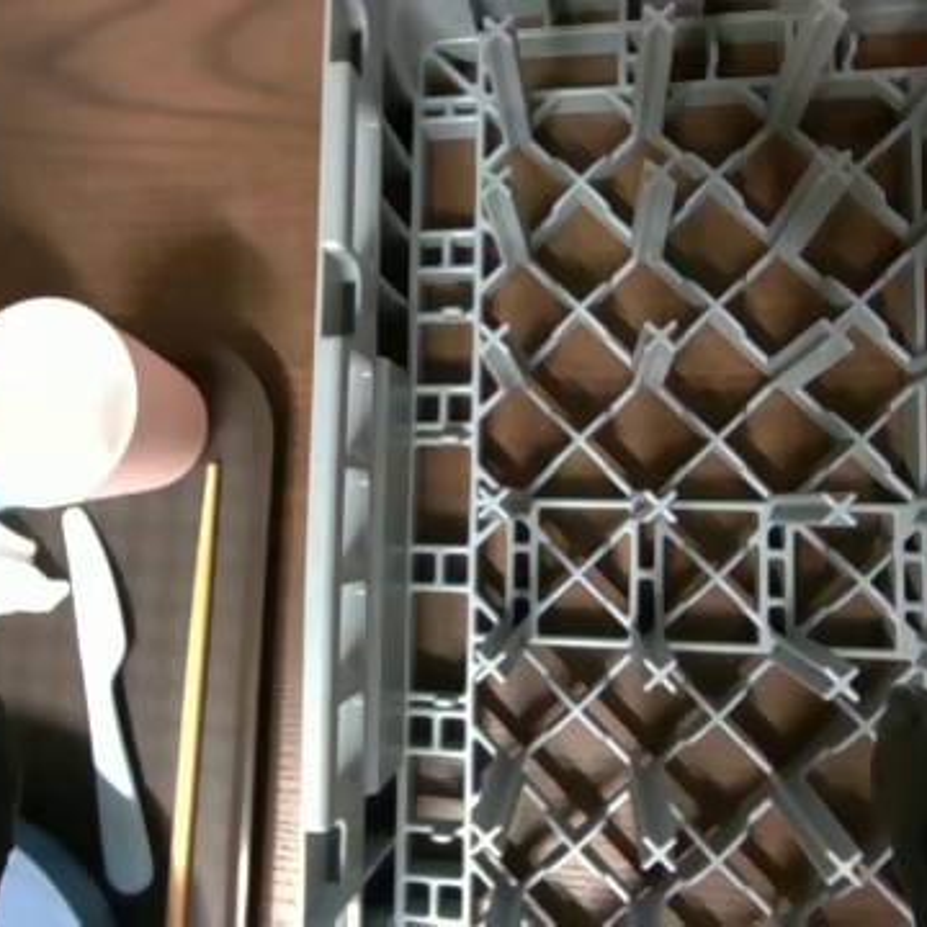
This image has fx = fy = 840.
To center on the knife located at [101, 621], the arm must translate left.
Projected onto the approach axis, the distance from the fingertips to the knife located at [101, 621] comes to 9.4 in.
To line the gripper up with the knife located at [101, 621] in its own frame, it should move 6.3 in left and 6.0 in down.
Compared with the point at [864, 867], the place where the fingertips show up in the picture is higher.
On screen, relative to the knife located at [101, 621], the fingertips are lower.
